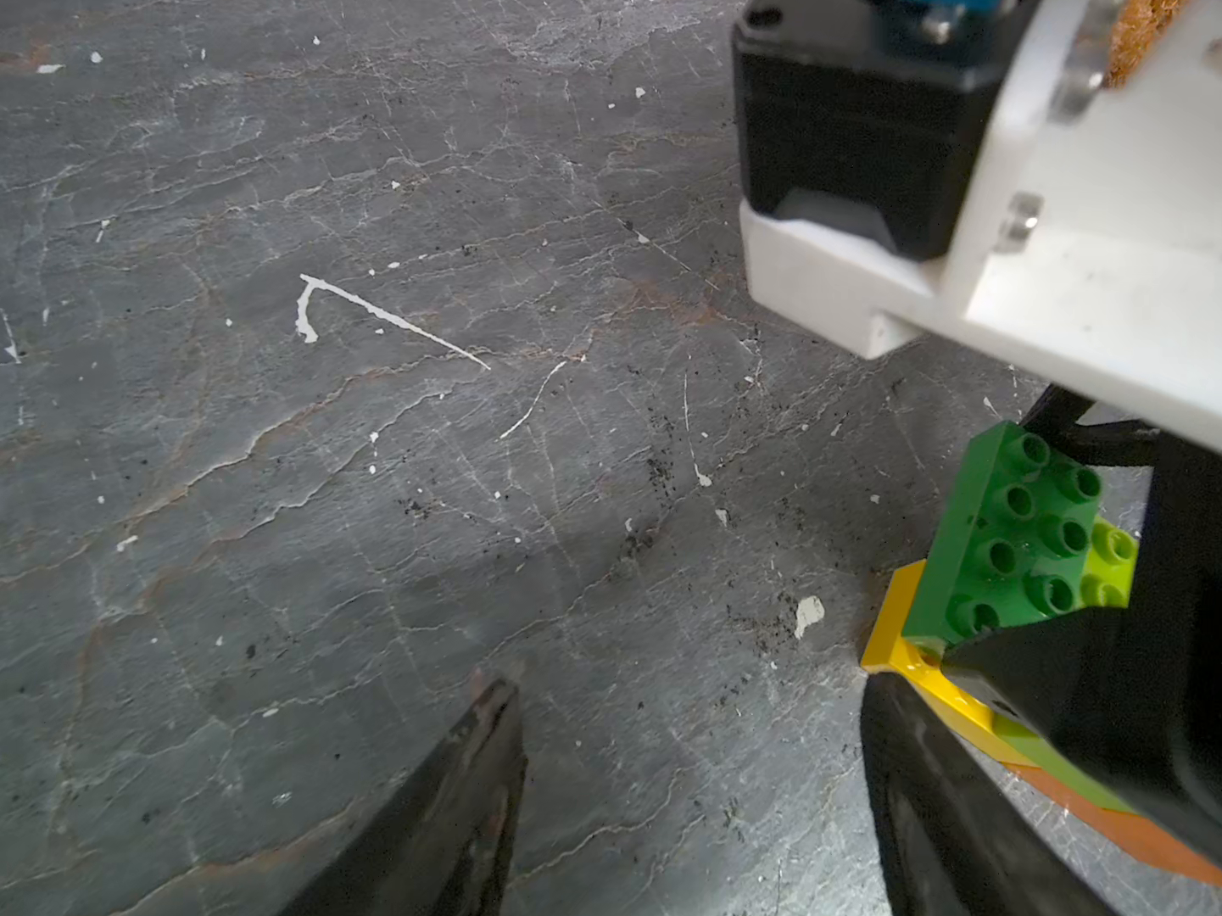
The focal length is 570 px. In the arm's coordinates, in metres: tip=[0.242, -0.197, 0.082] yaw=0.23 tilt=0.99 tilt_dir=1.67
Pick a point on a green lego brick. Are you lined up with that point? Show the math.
Green lego brick: pixel (1012, 536)
Going straight down, the gripper lands at: (650, 726)
Gap right in the image ≈ 0.093 m
Gap up in the image ≈ 0.042 m
Image right, in the arm's axes = (cos(yaw), sin(yaw)) = (cos(0.23), sin(0.23)) = (0.974, 0.228)
Image up, in the arm's axes = (-sin(yaw), cos(yaw)) = (-0.228, 0.974)
Move = gap right · image right + gap up · image up = 0.093 · (0.974, 0.228) + 0.042 · (-0.228, 0.974) = (0.081, 0.062) m
Target = tip + move = (0.242, -0.197) + (0.081, 0.062) = (0.323, -0.135) m
Length of the move = √(0.081² + 0.062²) = 0.102 m
Lined up (within 0.02 m)? 0.102 ≥ 0.02, so no
